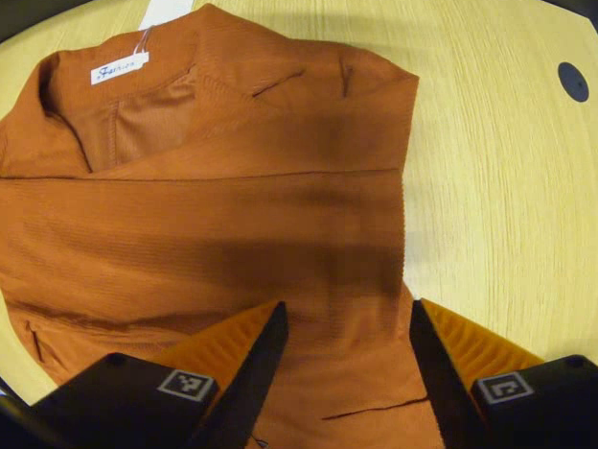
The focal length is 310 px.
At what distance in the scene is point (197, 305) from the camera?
8.08 inches

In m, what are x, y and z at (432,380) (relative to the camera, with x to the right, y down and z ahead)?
(0.050, 0.076, 0.104)

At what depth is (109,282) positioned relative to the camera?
20.3 centimetres

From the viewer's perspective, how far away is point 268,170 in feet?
0.67

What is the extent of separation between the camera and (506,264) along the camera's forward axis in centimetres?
22.5

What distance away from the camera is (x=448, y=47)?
0.677 feet

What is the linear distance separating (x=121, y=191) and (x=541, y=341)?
42.6 centimetres

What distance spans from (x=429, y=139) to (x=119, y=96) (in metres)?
0.26

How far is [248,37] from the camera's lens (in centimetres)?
18.6

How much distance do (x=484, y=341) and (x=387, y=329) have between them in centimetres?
11.6

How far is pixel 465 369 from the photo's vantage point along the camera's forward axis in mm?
85

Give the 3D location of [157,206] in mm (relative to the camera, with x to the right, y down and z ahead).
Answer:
(-103, -11, 206)

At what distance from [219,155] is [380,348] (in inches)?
7.82

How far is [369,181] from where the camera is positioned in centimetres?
20.4

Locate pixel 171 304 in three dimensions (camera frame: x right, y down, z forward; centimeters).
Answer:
(-9.4, 6.8, 20.4)

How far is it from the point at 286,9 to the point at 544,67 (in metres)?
0.28

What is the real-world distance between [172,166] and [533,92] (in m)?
0.34

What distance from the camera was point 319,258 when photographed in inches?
8.10
